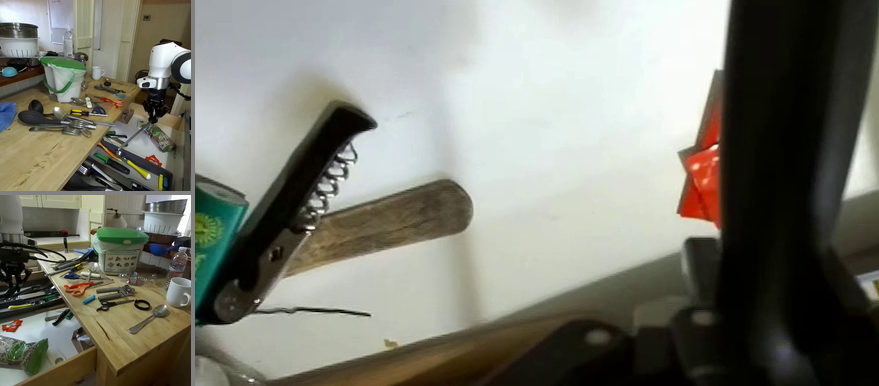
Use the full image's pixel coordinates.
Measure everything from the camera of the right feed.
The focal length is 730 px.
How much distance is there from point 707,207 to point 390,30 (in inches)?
7.10

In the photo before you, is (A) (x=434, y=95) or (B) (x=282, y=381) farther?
(B) (x=282, y=381)

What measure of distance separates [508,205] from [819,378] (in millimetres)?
257

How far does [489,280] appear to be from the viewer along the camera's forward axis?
0.399m

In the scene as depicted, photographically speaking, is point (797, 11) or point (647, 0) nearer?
point (797, 11)

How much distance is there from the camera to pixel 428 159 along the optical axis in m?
0.376

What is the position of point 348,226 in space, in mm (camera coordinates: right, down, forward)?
(-94, 17, 385)

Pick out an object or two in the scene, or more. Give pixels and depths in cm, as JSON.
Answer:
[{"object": "corkscrew", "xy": [289, 216], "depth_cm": 37.0}, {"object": "long black handle", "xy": [801, 75], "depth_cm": 12.1}]

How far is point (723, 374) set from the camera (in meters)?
0.099

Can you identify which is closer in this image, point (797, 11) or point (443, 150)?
point (797, 11)

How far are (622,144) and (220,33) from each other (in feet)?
0.634

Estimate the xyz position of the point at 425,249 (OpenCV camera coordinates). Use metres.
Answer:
(-0.058, 0.030, 0.392)

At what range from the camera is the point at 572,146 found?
0.373 m

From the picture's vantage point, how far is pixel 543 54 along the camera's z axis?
0.357 meters

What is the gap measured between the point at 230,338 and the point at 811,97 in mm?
360

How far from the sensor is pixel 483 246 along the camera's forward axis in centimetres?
39.2

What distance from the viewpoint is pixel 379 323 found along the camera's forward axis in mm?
405

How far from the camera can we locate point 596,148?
0.373m
